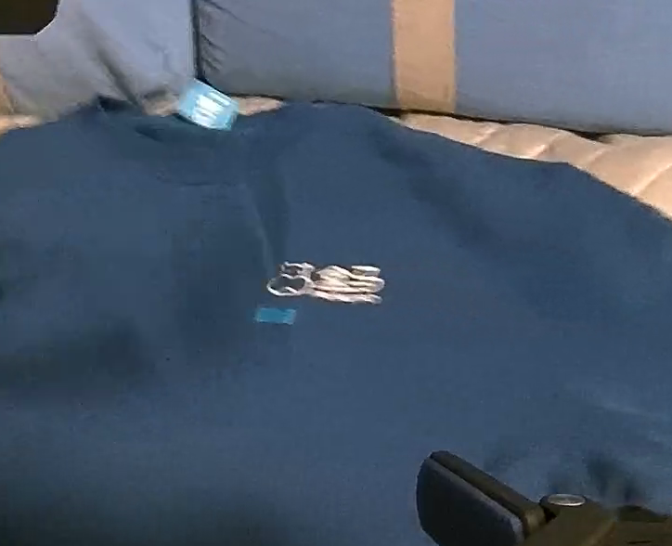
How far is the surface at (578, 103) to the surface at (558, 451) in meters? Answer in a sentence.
The estimated distance from the surface at (558, 451) to the surface at (578, 103) is 0.288 m.
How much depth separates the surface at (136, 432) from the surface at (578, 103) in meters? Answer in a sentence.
The depth offset of the surface at (578, 103) relative to the surface at (136, 432) is 0.176 m.
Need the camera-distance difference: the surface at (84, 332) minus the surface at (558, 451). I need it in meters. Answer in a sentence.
The camera's distance to the surface at (84, 332) is greater than its distance to the surface at (558, 451) by 0.075 m.
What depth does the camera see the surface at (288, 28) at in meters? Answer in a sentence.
The distance from the camera to the surface at (288, 28) comes out to 0.486 m.
